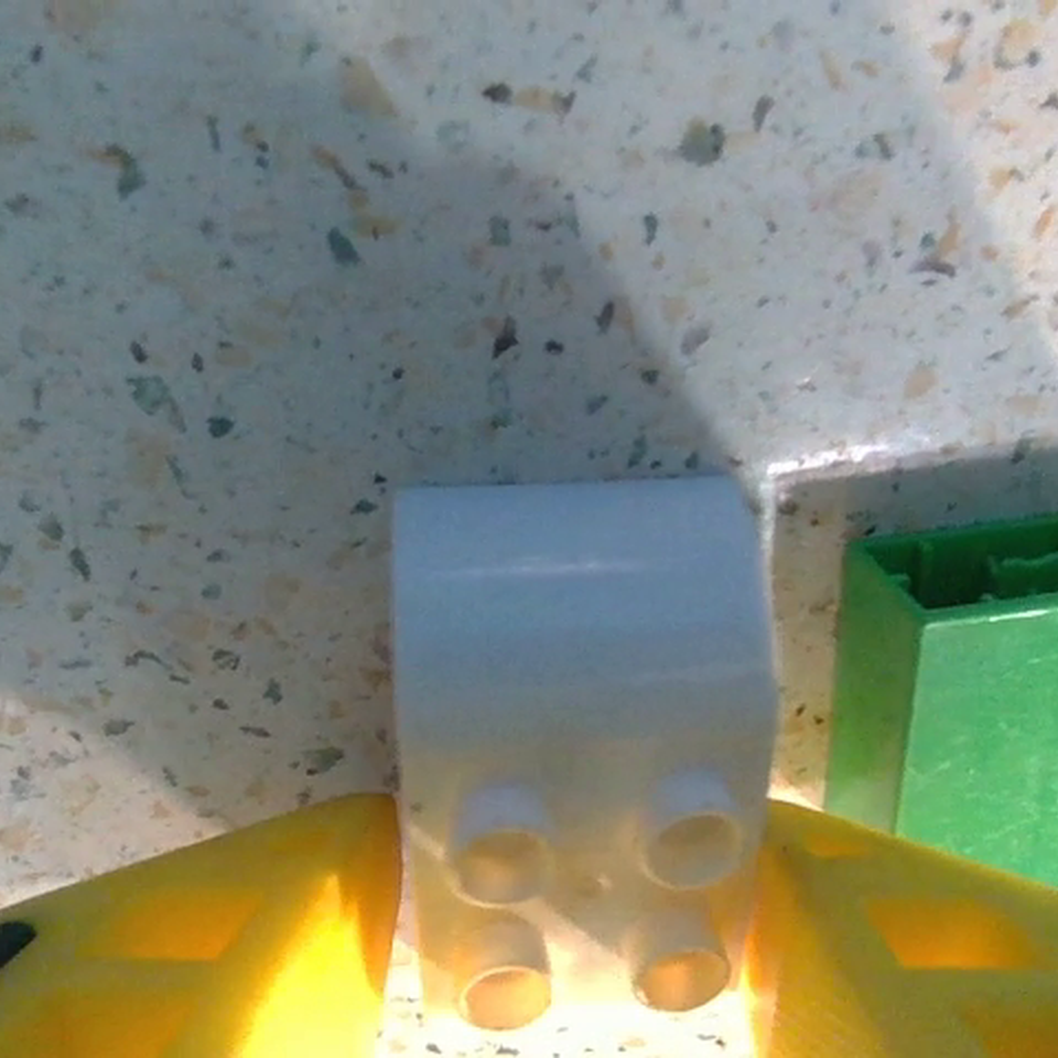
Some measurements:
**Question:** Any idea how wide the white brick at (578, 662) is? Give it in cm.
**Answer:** 3.1

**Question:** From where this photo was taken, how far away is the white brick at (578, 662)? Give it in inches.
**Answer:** 2.7

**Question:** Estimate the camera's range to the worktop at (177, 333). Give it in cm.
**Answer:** 7.1

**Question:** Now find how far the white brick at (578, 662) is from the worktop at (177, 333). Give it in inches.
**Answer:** 1.7

